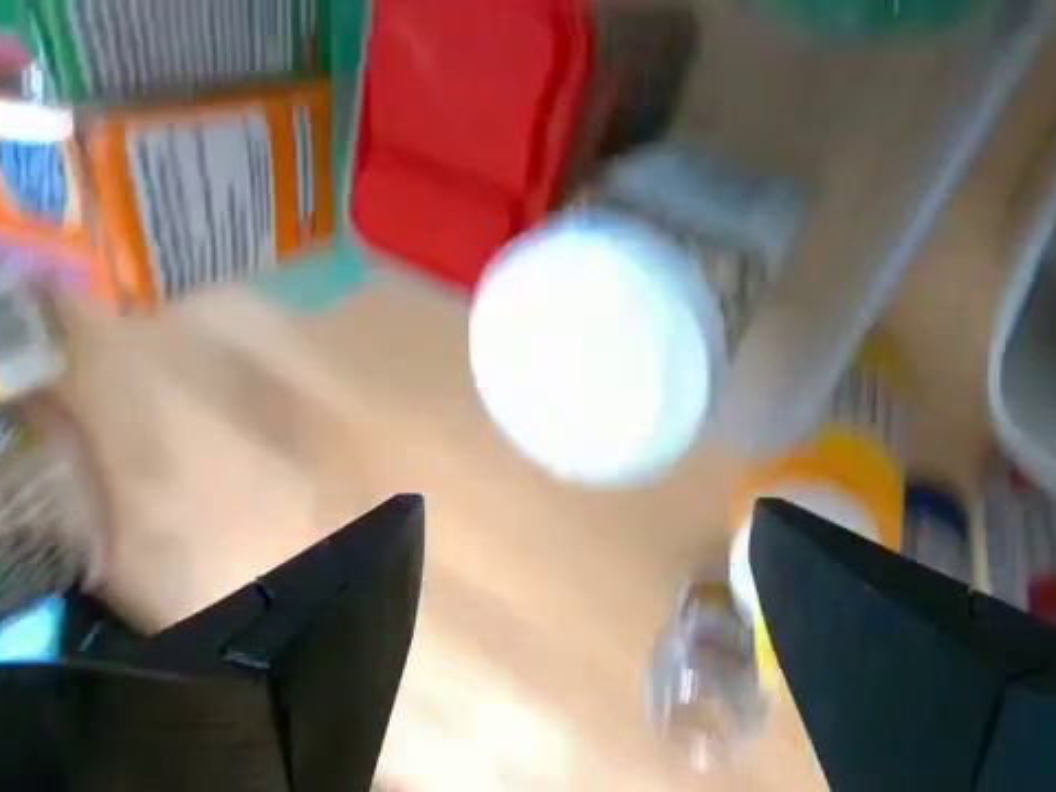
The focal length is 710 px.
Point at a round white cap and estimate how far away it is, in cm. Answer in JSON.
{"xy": [592, 322], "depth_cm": 11.9}
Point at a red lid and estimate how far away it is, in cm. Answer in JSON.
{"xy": [476, 64], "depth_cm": 13.5}
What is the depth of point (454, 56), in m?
0.137
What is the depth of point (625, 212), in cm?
12.9
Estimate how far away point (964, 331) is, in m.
0.192
